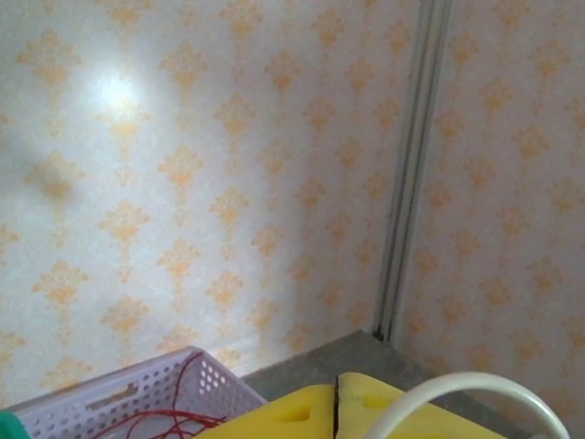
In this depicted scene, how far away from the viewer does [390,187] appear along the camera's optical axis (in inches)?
36.32

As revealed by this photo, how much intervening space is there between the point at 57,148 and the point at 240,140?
0.22m

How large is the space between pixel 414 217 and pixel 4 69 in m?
0.66

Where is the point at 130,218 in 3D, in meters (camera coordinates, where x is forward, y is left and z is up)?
(0.644, 0.190, 0.001)

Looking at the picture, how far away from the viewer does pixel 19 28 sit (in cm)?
51.1

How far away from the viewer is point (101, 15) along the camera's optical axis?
55.0 cm

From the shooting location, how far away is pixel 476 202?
83.5cm

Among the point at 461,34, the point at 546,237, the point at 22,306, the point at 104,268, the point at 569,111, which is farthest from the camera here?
the point at 461,34

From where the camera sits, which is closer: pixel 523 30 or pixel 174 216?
pixel 174 216

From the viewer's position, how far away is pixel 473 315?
0.87 metres

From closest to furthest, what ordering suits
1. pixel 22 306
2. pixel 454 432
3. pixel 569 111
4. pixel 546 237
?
pixel 454 432
pixel 22 306
pixel 569 111
pixel 546 237

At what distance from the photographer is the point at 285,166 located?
0.76 metres

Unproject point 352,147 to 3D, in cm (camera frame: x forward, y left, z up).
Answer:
(83.4, -9.6, 11.4)

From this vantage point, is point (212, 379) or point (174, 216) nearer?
point (174, 216)

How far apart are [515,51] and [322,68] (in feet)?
0.94

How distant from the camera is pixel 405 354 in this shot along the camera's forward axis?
1005 millimetres

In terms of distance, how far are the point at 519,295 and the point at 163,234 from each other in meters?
0.54

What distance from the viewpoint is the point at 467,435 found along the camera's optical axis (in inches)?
2.67

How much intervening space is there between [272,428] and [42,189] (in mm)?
565

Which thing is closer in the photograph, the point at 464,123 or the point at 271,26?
the point at 271,26

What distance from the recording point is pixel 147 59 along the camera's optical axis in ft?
1.95

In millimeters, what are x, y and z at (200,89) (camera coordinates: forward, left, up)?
(644, 110, 156)

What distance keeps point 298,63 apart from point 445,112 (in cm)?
28.0
